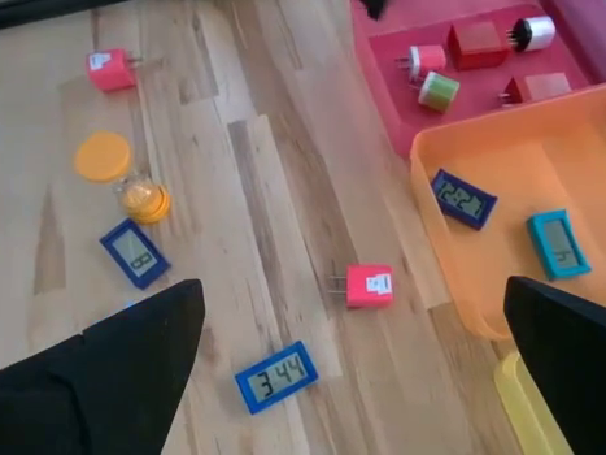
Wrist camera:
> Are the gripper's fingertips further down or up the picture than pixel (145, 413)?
up
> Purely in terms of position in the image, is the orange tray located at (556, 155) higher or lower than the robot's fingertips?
higher
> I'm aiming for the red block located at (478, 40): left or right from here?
right
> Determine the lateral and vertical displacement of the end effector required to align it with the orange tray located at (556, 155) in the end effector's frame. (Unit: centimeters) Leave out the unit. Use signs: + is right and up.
[+23.0, -3.3]
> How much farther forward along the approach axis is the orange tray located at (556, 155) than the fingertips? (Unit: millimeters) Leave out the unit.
334
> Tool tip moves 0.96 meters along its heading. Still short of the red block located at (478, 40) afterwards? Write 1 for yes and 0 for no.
0
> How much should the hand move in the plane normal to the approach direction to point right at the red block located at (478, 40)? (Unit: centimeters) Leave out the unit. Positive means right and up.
[+15.8, +7.8]
